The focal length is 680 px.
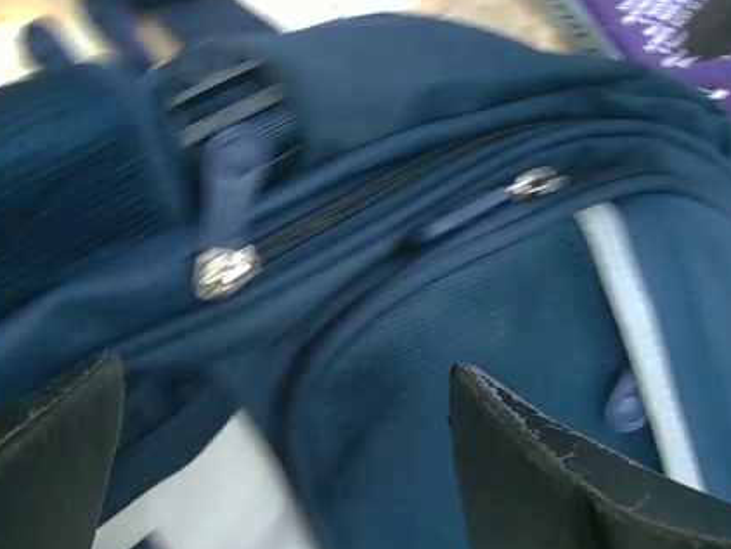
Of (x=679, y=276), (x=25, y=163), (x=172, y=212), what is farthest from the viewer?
(x=679, y=276)

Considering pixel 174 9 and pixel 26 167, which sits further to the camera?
pixel 174 9

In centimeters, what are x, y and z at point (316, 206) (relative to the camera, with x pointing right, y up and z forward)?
(-1.3, 1.7, 17.2)

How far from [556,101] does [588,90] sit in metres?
0.013

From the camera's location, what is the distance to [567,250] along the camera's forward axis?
0.631ft

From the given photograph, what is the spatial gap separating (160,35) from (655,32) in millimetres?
201

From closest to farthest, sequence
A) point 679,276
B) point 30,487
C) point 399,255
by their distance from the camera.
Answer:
point 30,487 → point 399,255 → point 679,276

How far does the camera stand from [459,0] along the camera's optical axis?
0.275 metres

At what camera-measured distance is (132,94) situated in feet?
0.492

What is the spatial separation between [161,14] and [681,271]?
17.1 cm

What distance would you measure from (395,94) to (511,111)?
3.8 cm

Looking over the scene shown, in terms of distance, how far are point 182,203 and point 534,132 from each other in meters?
0.104

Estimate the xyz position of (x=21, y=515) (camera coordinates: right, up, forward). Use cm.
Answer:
(-4.7, -3.3, 8.9)

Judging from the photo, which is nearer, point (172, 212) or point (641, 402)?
point (172, 212)

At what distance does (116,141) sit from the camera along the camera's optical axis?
0.486ft

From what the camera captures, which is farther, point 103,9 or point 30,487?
point 103,9

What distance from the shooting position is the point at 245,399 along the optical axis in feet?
0.548

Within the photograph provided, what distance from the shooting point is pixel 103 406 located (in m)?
0.125

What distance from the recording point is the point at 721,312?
20.9 cm

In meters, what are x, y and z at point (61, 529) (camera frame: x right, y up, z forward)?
(-0.049, -0.041, 0.105)

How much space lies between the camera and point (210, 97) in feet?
0.534

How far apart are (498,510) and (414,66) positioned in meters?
0.122

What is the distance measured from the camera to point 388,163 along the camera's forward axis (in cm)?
18.2
